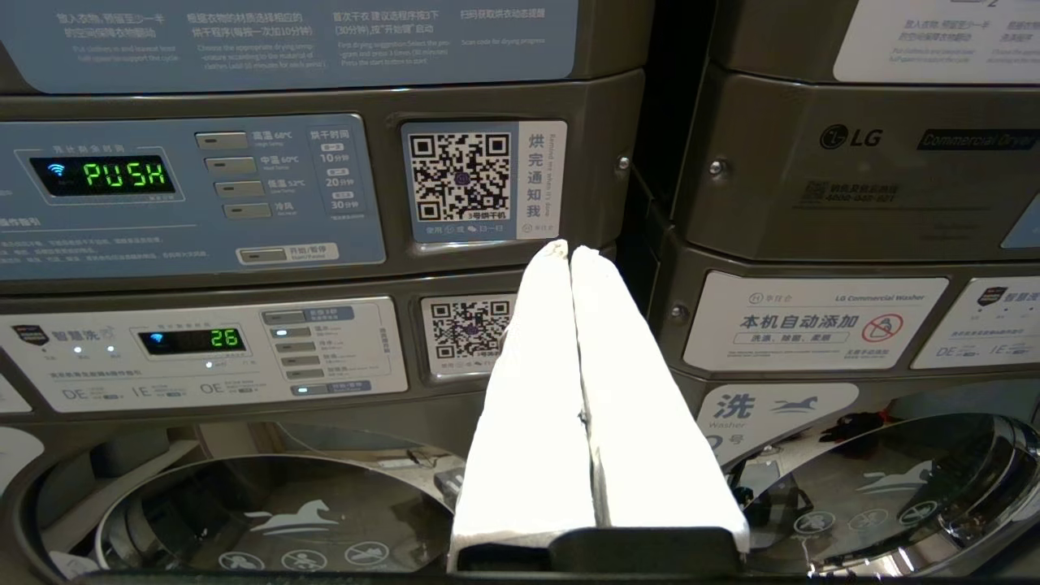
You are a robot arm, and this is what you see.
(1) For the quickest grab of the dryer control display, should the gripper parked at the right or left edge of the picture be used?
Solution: left
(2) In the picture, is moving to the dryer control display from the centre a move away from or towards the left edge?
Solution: towards
